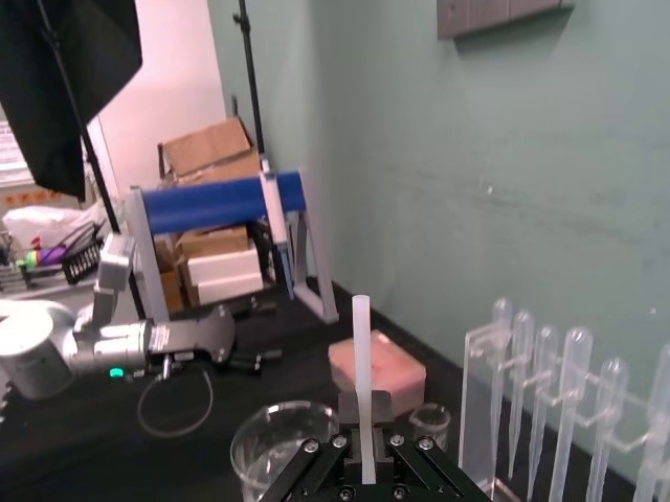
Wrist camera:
Q: Point <434, 35> — depth?
[A] 0.44 m [B] 0.23 m [C] 0.86 m
A: C
Q: I want to know how far point <148, 351> is from point <112, 162>.
[A] 2.31 m [B] 4.30 m
A: A
Q: Is point <152, 157> at less than 3 m from the camera?
[A] No [B] Yes
A: B
Q: Between point <434, 35> and point <152, 157>, what's the distance?
[A] 4.11 m [B] 8.11 m [C] 2.08 m
A: C
Q: Tell me the distance between point <518, 165> and point <88, 62>.
[A] 1.12 m [B] 1.64 m
A: A
Q: Nearer to camera: point <518, 165>, or point <58, 466>?
[A] point <58, 466> [B] point <518, 165>
A: A
